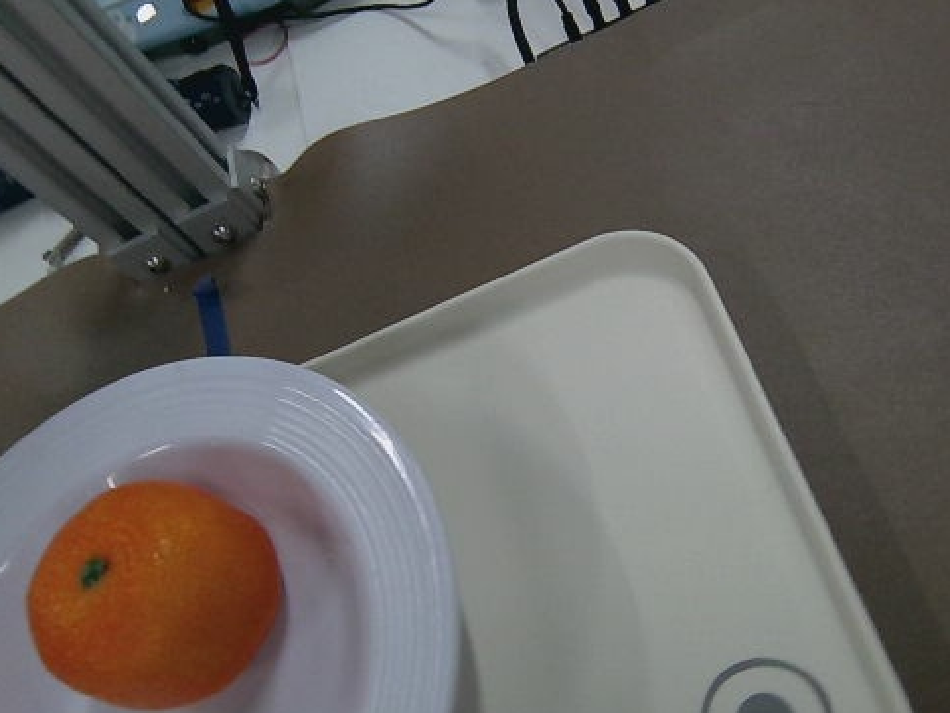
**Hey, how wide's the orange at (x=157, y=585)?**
approximately 0.07 m

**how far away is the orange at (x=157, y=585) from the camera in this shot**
approximately 0.27 m

